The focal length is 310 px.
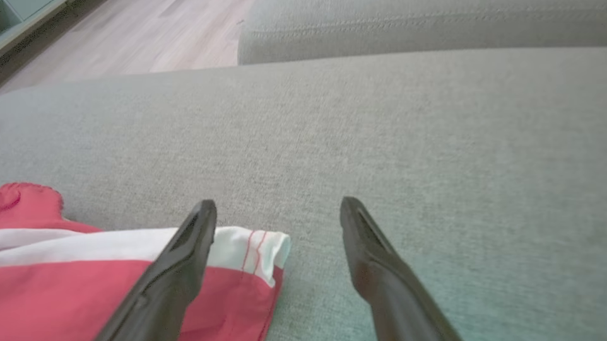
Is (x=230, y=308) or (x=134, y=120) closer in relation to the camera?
(x=230, y=308)

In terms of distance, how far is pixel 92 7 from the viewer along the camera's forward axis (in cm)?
205.2

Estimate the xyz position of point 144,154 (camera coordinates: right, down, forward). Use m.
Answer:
(-0.125, -0.013, 0.236)

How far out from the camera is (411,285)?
73 millimetres

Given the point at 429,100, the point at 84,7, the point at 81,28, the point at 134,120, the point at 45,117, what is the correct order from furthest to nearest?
the point at 84,7 > the point at 81,28 > the point at 45,117 > the point at 134,120 > the point at 429,100

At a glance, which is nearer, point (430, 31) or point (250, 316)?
point (250, 316)

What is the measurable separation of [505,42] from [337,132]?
28.3 cm

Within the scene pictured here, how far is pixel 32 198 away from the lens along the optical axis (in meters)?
0.177

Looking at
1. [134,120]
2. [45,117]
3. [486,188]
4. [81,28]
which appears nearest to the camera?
[486,188]

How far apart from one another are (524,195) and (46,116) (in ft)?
1.469

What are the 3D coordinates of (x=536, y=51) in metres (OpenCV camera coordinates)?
(0.170, -0.087, 0.241)

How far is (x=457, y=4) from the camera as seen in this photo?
1.225ft

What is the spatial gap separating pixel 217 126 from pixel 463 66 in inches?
7.46

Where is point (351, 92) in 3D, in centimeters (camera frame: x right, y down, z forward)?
(3.5, -5.8, 24.0)

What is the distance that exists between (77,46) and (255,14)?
170.9 cm

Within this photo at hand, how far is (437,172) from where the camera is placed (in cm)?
17.4

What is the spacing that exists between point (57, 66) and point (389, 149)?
6.443 ft

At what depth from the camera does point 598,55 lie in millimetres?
225

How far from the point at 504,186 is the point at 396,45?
29.2 centimetres

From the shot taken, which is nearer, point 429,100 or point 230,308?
point 230,308

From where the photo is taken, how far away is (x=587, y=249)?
5.35 inches

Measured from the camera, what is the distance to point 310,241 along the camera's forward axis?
158 millimetres

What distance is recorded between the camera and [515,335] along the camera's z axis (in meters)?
0.120
